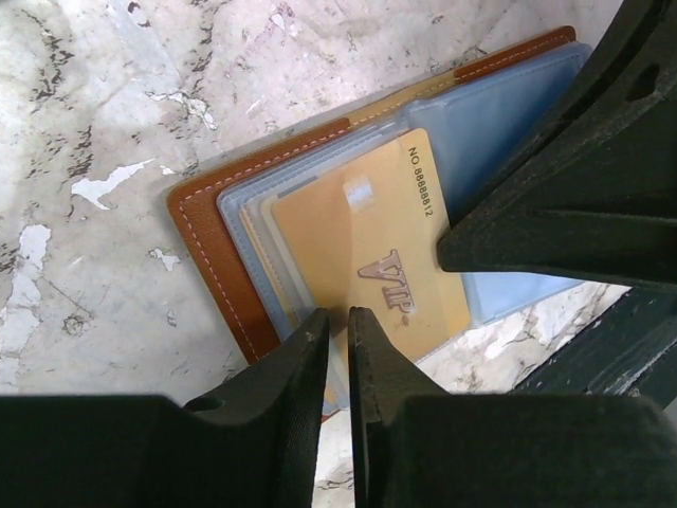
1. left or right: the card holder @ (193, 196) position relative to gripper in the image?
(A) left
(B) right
A
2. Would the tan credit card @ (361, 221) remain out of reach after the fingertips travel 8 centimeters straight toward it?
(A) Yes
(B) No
B
